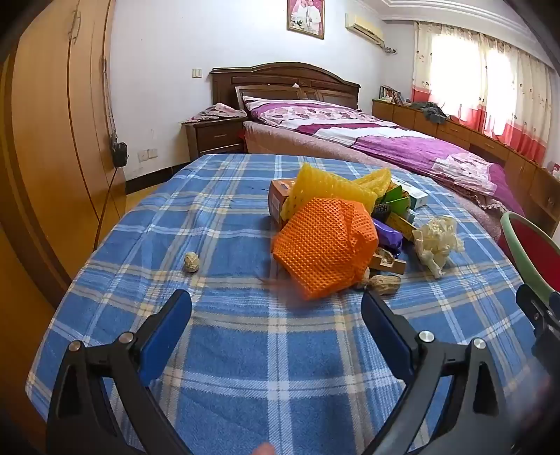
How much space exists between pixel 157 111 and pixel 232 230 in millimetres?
1821

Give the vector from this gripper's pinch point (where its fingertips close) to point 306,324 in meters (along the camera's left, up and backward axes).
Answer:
(-0.021, -0.031, -0.011)

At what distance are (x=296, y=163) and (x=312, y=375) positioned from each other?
1.237 feet

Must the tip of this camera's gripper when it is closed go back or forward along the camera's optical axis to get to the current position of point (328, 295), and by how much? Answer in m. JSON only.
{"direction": "forward", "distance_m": 0.029}

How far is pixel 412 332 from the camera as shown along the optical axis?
0.066 meters

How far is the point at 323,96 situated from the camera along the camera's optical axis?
7.166 feet

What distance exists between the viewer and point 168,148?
162.8cm

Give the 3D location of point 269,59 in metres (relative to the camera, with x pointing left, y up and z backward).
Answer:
(0.079, 1.750, -1.675)

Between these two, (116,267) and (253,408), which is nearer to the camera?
(253,408)

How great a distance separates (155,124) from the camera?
1449mm

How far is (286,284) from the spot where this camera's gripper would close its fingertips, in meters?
0.043

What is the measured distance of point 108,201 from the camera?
0.808 m

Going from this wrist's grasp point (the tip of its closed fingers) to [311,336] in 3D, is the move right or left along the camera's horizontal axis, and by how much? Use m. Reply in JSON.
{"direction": "right", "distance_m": 0.024}

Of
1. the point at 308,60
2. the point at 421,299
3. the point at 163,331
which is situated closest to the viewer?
the point at 163,331

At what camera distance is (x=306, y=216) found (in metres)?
0.173

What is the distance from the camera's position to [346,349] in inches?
4.88

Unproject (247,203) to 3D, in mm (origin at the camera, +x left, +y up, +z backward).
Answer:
(39, 37, -280)

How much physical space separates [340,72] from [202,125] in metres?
2.105

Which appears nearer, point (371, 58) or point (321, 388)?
point (321, 388)

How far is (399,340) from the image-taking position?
2.55 inches

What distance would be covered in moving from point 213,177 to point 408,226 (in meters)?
0.305

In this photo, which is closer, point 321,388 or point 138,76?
point 321,388

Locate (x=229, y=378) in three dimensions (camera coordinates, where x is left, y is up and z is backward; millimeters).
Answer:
(30, -90, -107)

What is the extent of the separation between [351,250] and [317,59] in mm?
2780

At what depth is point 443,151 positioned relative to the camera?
1.059 m

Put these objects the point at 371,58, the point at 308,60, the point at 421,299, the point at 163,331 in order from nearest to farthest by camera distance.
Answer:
1. the point at 163,331
2. the point at 421,299
3. the point at 308,60
4. the point at 371,58

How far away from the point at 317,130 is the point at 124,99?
61.29 inches
